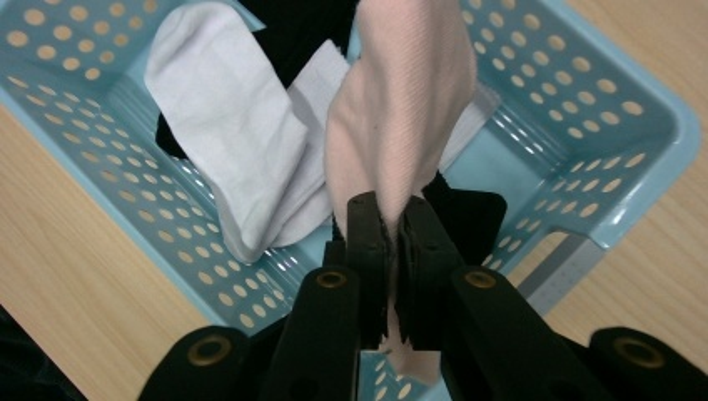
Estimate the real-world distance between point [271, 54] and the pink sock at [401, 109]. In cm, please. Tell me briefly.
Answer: About 18.1 cm, straight-line.
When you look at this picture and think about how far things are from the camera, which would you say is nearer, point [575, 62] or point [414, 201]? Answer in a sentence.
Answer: Pretty sure it's point [414, 201].
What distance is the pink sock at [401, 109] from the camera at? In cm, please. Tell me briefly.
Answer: About 8.6 cm from the camera.
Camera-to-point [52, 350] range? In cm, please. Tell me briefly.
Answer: About 26.6 cm from the camera.
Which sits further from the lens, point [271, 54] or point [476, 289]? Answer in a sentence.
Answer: The more distant is point [271, 54].
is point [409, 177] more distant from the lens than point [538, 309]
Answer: No.
